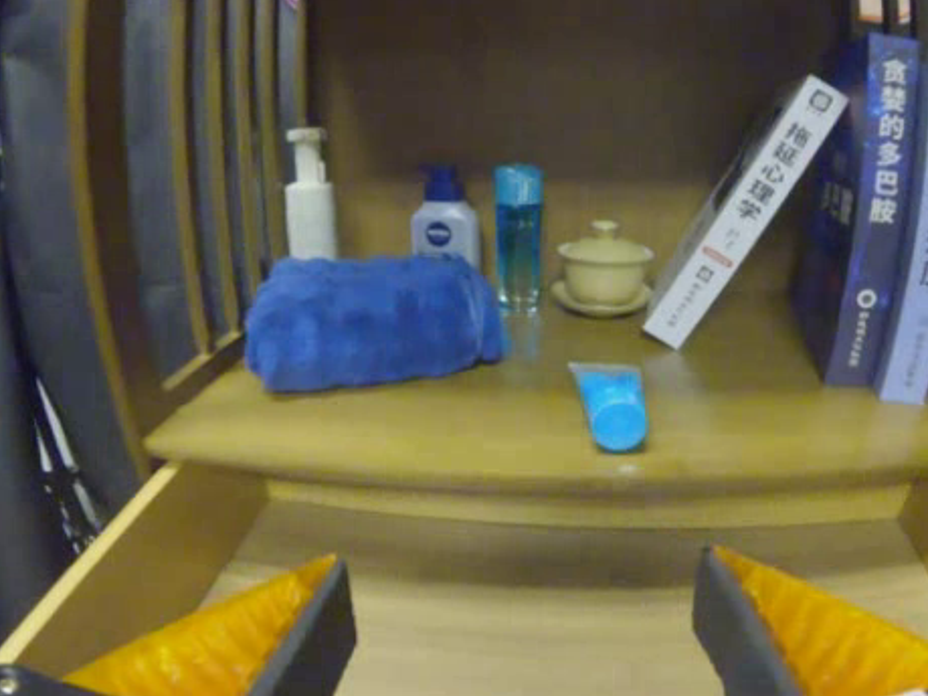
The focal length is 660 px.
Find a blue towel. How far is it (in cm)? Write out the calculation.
Pixel: (358, 324)
Edge pixels: (247, 326), (501, 321)
Size in the image = √((501 − 247)² + (326 − 321)²) = 254 px
True size ≈ 17.1 cm
Depth = focal length × true size ÷ size in the image = 660 × 17.1 ÷ 254 = 44.4 cm
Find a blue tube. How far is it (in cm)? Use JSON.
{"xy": [609, 385], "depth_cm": 37.9}
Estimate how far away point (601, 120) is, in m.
0.601
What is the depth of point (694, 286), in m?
0.484
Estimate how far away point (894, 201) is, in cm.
37.9
